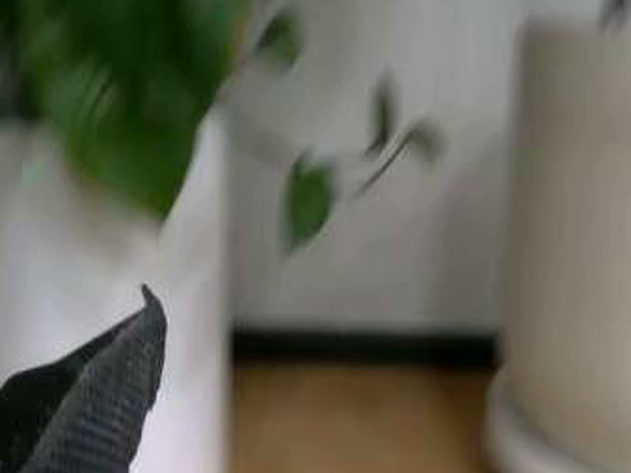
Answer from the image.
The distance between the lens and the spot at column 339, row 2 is 110 centimeters.
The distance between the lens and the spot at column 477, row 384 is 112 centimeters.
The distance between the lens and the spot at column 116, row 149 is 57 centimeters.
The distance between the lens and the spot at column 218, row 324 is 82 centimeters.
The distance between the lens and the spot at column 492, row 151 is 113 centimeters.
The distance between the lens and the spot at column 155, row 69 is 56 centimeters.
